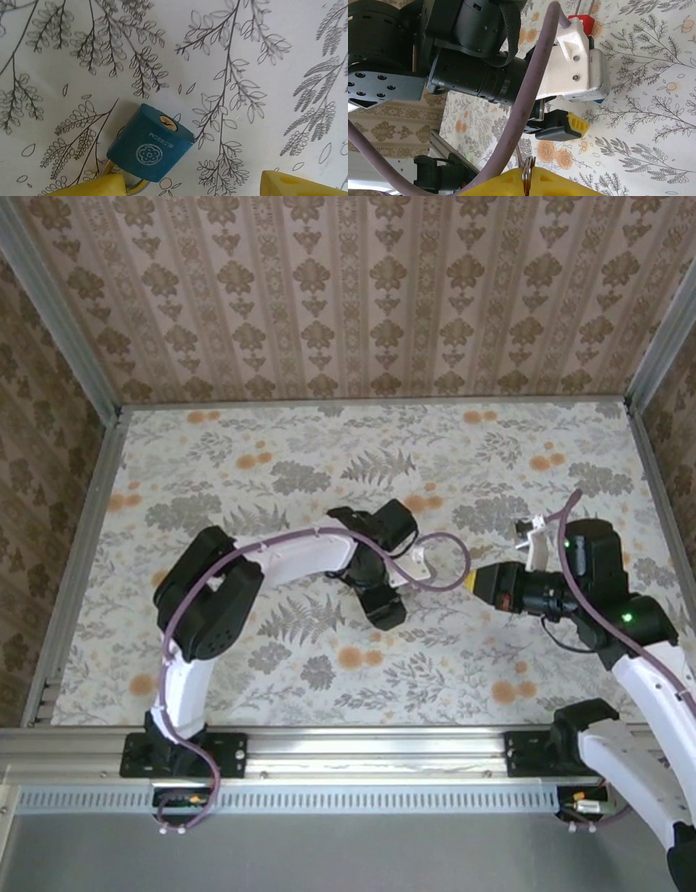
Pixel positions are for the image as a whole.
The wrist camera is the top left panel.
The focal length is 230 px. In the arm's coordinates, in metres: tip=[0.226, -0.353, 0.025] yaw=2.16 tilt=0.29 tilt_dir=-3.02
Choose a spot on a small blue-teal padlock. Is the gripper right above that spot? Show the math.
Small blue-teal padlock: at (152, 149)
Where the gripper would land: (188, 173)
Error right in the picture ≈ -0.015 m
Error up in the picture ≈ 0.019 m
Picture right, in the arm's axes = (cos(yaw), sin(yaw)) = (cos(2.16), sin(2.16)) = (-0.556, 0.831)
Picture up, in the arm's axes = (-sin(yaw), cos(yaw)) = (-0.831, -0.556)
Move = error right × picture right + error up × picture up = -0.015 × (-0.556, 0.831) + 0.019 × (-0.831, -0.556) = (-0.007, -0.023) m
Goal = tip + move = (0.226, -0.353) + (-0.007, -0.023) = (0.219, -0.376) m
Length of the move = √((-0.007)² + (-0.023)²) = 0.024 m
Lined up (within 0.02 m)? 0.024 ≥ 0.02, so no
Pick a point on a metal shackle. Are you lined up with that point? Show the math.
Metal shackle: at (137, 184)
Where the gripper would land: (188, 173)
Error right in the picture ≈ -0.024 m
Error up in the picture ≈ -0.003 m
Picture right, in the arm's axes = (cos(yaw), sin(yaw)) = (cos(2.16), sin(2.16)) = (-0.556, 0.831)
Picture up, in the arm's axes = (-sin(yaw), cos(yaw)) = (-0.831, -0.556)
Move = error right × picture right + error up × picture up = -0.024 × (-0.556, 0.831) + (-0.003) × (-0.831, -0.556) = (0.016, -0.018) m
Goal = tip + move = (0.226, -0.353) + (0.016, -0.018) = (0.242, -0.371) m
Length of the move = √(0.016² + (-0.018)²) = 0.024 m
Lined up (within 0.02 m)? 0.024 ≥ 0.02, so no
